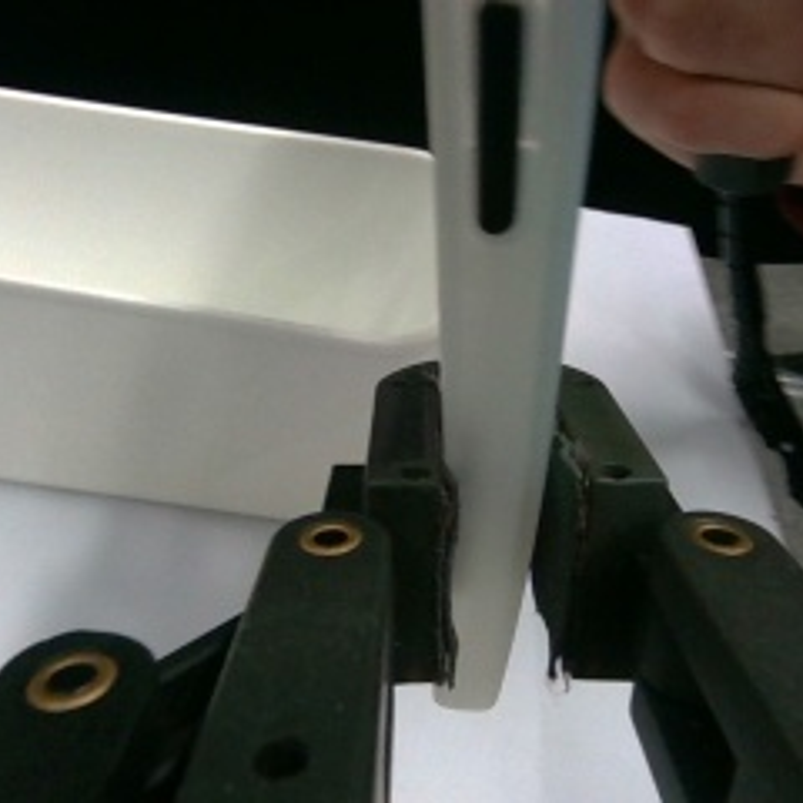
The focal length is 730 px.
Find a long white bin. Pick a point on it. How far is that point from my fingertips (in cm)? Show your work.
Where the fingertips would meet: at (476, 450), depth: about 11.4 cm
Long white bin: at (81, 296), depth: about 17.4 cm
Forward = object depth - fingertip depth = 17.4 - 11.4 = 6.0 cm
Right of the fingertips: about -9.0 cm
Down from the fingertips: about -3.3 cm
Straight-line distance = sqrt(forward^2 + right^2 + down^2) = sqrt(6.0^2 + (-9.0)^2 + (-3.3)^2) = 11.3 cm
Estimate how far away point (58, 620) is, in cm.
21.5
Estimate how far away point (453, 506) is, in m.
0.08
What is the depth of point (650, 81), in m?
0.17
